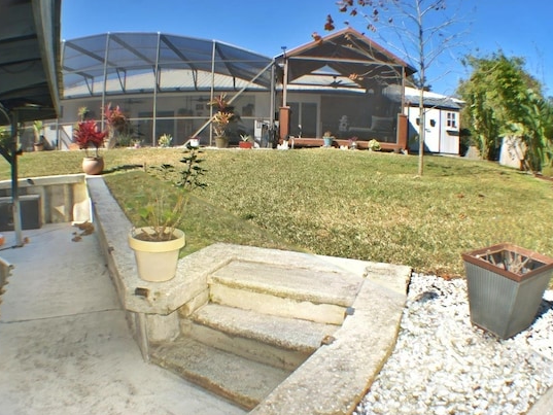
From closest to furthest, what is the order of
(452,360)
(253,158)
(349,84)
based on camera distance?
(452,360)
(253,158)
(349,84)

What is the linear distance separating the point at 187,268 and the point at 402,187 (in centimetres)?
500

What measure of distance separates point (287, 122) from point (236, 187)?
8.10m

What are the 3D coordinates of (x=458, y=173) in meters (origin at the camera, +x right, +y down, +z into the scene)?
(4.24, -0.79, 9.21)

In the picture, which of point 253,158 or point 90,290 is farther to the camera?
point 253,158

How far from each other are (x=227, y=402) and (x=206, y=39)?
15.0 meters

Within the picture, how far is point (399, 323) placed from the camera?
93.9 inches

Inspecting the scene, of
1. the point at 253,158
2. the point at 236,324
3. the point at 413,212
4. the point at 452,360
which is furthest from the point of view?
the point at 253,158

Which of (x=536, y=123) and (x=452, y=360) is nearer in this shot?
(x=452, y=360)

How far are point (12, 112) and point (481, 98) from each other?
46.3ft

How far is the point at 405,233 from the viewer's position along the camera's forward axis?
4519 mm

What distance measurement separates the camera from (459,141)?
802 inches

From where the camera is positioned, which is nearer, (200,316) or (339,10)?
(200,316)

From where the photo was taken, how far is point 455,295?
2.90 metres

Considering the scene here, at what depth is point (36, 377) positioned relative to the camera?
2378mm

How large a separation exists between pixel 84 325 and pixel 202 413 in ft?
4.84

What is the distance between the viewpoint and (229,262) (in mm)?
3343

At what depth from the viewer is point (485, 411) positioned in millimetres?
1726

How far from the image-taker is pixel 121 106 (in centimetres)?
1833

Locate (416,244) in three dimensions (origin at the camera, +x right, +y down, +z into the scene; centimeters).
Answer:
(146, 39, 412)

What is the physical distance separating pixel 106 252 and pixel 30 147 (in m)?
14.6

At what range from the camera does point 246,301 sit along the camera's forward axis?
2866 mm

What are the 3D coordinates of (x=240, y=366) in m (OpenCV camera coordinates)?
(-0.22, 0.99, 2.44)
